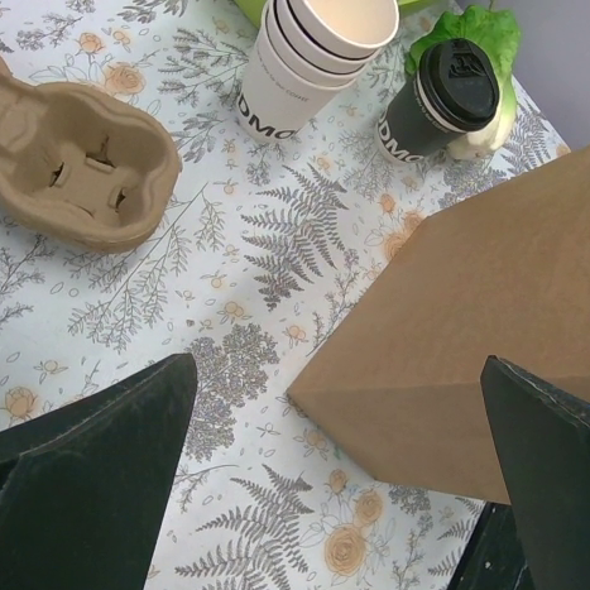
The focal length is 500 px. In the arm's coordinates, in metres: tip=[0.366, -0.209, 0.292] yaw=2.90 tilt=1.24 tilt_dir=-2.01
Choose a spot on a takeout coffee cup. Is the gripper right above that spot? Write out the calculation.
Takeout coffee cup: at (276, 101)
Where the gripper would land: (167, 425)
Gap right in the picture ≈ 0.044 m
Gap up in the picture ≈ 0.257 m
Picture right, in the arm's axes = (cos(yaw), sin(yaw)) = (cos(2.90), sin(2.90)) = (-0.971, 0.239)
Picture up, in the arm's axes = (-sin(yaw), cos(yaw)) = (-0.239, -0.971)
Move = gap right × picture right + gap up × picture up = 0.044 × (-0.971, 0.239) + 0.257 × (-0.239, -0.971) = (-0.104, -0.239) m
Goal = tip + move = (0.366, -0.209) + (-0.104, -0.239) = (0.262, -0.448) m
Distance to move = √((-0.104)² + (-0.239)²) = 0.261 m
Lined up (within 0.02 m)? 0.261 ≥ 0.02, so no
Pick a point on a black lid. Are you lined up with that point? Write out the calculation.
Black lid: at (456, 72)
Where the gripper would land: (167, 425)
Gap right in the picture ≈ 0.198 m
Gap up in the picture ≈ 0.317 m
Picture right, in the arm's axes = (cos(yaw), sin(yaw)) = (cos(2.90), sin(2.90)) = (-0.971, 0.239)
Picture up, in the arm's axes = (-sin(yaw), cos(yaw)) = (-0.239, -0.971)
Move = gap right × picture right + gap up × picture up = 0.198 × (-0.971, 0.239) + 0.317 × (-0.239, -0.971) = (-0.268, -0.260) m
Goal = tip + move = (0.366, -0.209) + (-0.268, -0.260) = (0.098, -0.469) m
Distance to move = √((-0.268)² + (-0.260)²) = 0.373 m
Lined up (within 0.02 m)? 0.373 ≥ 0.02, so no
